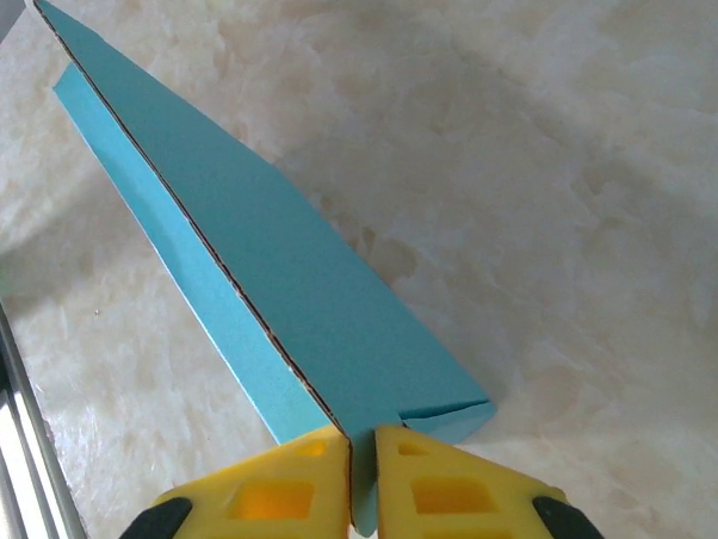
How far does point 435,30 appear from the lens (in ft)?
0.890

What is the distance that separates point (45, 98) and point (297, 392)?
480 mm

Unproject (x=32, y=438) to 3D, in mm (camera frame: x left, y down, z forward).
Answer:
(250, 129, 355)

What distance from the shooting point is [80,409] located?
33.9cm

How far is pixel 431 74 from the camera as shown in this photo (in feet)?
0.877

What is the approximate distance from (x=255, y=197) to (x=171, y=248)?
54mm

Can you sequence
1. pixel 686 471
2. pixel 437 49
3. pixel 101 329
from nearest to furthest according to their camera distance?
pixel 686 471, pixel 437 49, pixel 101 329

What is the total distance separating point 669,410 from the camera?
0.616 ft

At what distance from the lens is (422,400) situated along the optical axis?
13.6cm

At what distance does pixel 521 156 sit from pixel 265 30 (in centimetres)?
21.2

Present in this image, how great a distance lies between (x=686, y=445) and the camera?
0.183m

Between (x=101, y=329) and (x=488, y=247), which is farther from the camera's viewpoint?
(x=101, y=329)

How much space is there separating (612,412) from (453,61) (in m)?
0.196

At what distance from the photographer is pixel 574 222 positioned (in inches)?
8.59

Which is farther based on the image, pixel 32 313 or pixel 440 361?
pixel 32 313

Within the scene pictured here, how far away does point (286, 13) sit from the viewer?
1.075ft

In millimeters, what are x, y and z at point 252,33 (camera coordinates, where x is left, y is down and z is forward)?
(77, -171, 339)

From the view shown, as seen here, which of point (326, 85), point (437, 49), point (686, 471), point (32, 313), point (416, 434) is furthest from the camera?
point (32, 313)

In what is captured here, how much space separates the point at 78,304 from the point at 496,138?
328 mm

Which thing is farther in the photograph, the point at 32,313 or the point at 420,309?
the point at 32,313

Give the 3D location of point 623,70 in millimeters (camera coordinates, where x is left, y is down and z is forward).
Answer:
(-126, -95, 222)

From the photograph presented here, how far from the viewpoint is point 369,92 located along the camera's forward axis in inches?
11.16

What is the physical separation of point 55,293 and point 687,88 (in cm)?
44.1
